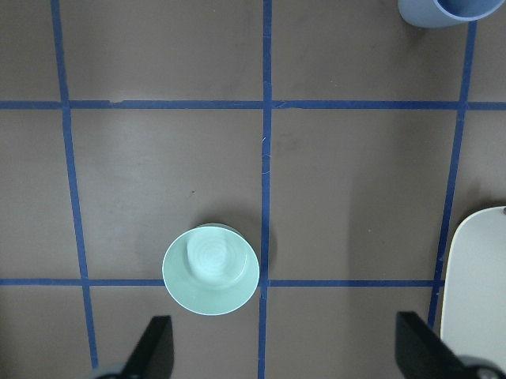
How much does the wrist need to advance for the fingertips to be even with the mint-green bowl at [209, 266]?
~328mm
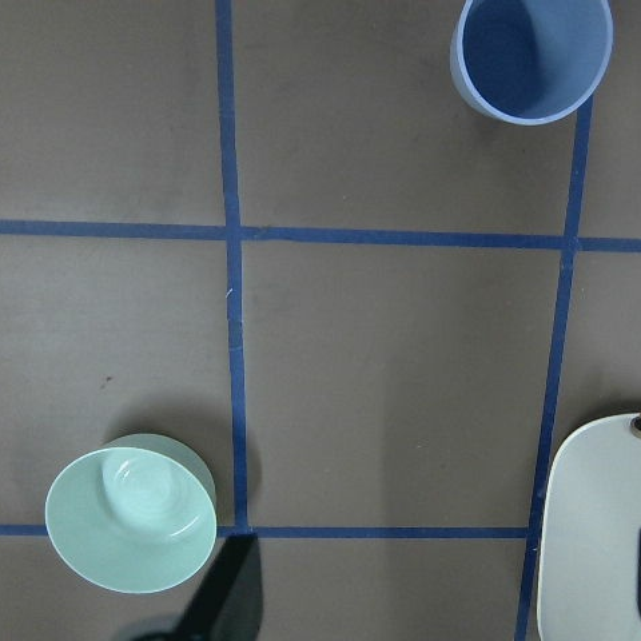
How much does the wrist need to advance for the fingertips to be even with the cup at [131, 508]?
~313mm
